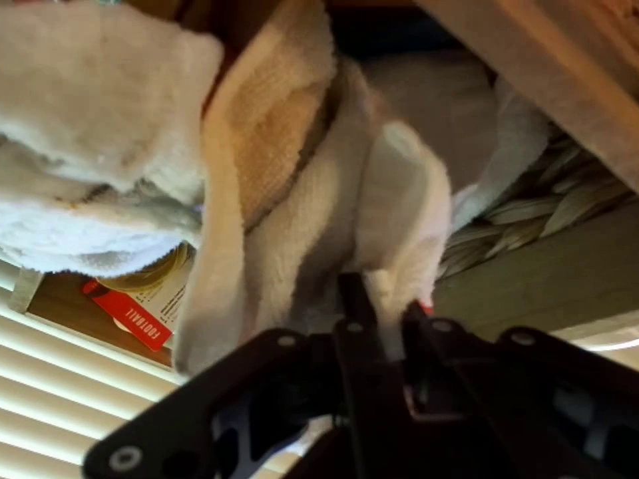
> Okay, pixel <122, 28> versus pixel <401, 341>: which one's closer to the camera? Tell me briefly.
pixel <122, 28>
> what is distance of pixel <220, 294> to the camera
(in meters) Tell me briefly.
0.123m, roughly.
> What depth would a depth sensor at the camera report for the white towel at <301, 200>, in meters? Answer in a sentence.
That's 0.138m.
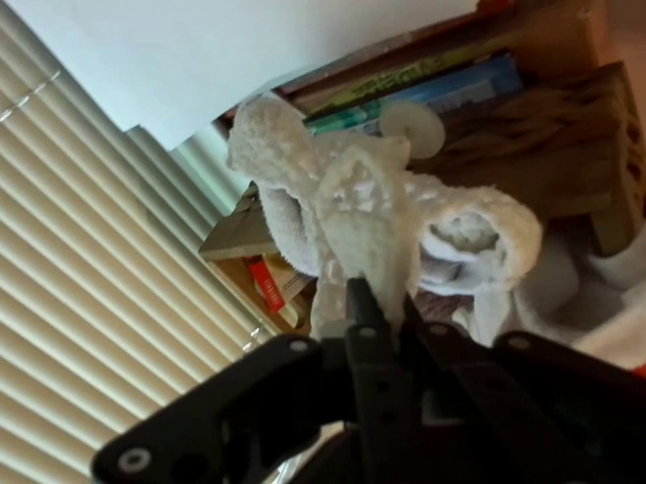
> Okay, pixel <381, 37> versus pixel <369, 348>: which one's closer to the camera? Tell me briefly.
pixel <369, 348>
> what is distance of pixel <166, 217> to the camera
(in meters) Tell me briefly.
0.477m, roughly.
> What depth would a depth sensor at the camera report for pixel <119, 345>, in meters? Answer in a sentence.
That's 0.429m.
